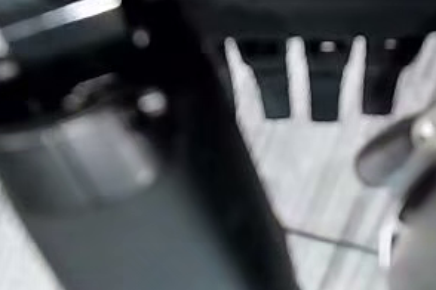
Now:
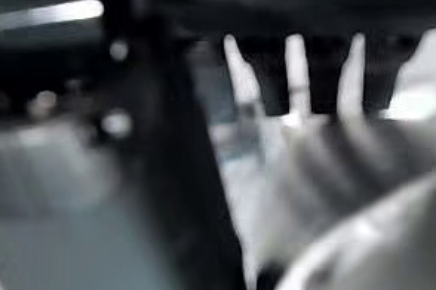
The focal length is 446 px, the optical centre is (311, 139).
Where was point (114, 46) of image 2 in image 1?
on the gripper
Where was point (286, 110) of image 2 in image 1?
on the gripper
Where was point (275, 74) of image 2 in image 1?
on the gripper
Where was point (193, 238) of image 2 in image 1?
on the gripper
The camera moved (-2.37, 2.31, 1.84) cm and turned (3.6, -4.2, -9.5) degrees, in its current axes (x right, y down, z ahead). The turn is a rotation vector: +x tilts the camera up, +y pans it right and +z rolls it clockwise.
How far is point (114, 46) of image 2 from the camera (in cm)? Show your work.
In image 1: it moves with the camera, so can't triangulate
Depth by eye ≈ 5.3 cm
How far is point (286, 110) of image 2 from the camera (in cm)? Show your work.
In image 1: it moves with the camera, so can't triangulate
Depth by eye ≈ 14.8 cm
